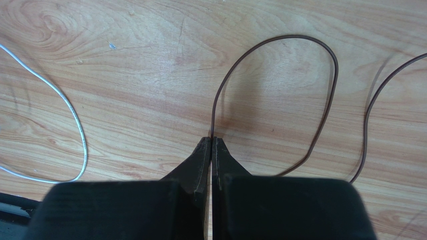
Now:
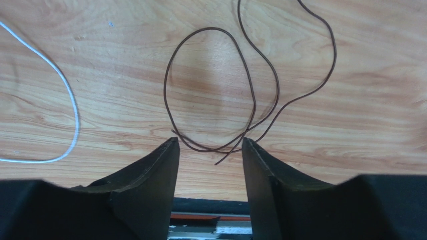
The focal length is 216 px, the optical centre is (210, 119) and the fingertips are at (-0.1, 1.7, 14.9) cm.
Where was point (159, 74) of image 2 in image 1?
[166, 104]
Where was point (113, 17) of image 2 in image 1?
[114, 38]
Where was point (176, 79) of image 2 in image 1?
[187, 110]
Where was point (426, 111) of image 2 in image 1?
out of view
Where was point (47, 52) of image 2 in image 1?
[52, 76]
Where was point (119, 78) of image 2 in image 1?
[124, 106]
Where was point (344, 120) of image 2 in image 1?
out of view
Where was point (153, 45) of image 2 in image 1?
[159, 70]
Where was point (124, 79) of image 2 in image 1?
[129, 108]
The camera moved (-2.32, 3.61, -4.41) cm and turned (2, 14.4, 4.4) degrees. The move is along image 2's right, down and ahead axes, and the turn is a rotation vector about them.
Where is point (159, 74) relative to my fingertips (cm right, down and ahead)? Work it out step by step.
Match in image 1: (166, 104)
Lens distortion: small
Without the rotation = (166, 104) rotated by (-2, -14.4, -4.4) degrees = (104, 117)
Parallax in x = 104 − 159 = -55 px
Pixels from centre = 104 − 210 = -106 px
Depth = (focal length × move right − pixels from centre × move ahead) ÷ parallax = (216 × (-2.32) − (-106) × (-4.41)) ÷ (-55) = (-501.12 − 467.46) ÷ (-55) = -968.58 ÷ (-55) = 17.6 cm
Right of the camera = (x − centre x) × depth ÷ focal length = (159 − 210) × 17.6 ÷ 216 = -4.2 cm
Down from the camera = (y − centre y) × depth ÷ focal length = (74 − 119) × 17.6 ÷ 216 = -3.7 cm
Offset = (right, down, depth) − fingertips = (-4.2, -3.7, 17.6) − (-0.1, 1.7, 14.9) = (-4.1, -5.4, 2.7) cm
Would the fingertips close on that exact spot? no
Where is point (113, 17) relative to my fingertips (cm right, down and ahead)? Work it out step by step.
Match in image 1: (114, 38)
Lens distortion: small
Without the rotation = (114, 38) rotated by (-2, -14.4, -4.4) degrees = (34, 45)
Parallax in x = 34 − 113 = -79 px
Pixels from centre = 34 − 210 = -176 px
Depth = (focal length × move right − pixels from centre × move ahead) ÷ parallax = (216 × (-2.32) − (-176) × (-4.41)) ÷ (-79) = (-501.12 − 776.16) ÷ (-79) = -1277.28 ÷ (-79) = 16.2 cm
Right of the camera ≈ -7.4 cm
Down from the camera ≈ -7.8 cm
Offset = (right, down, depth) − fingertips = (-7.4, -7.8, 16.2) − (-0.1, 1.7, 14.9) = (-7.3, -9.5, 1.3) cm
Would the fingertips close on that exact spot? no
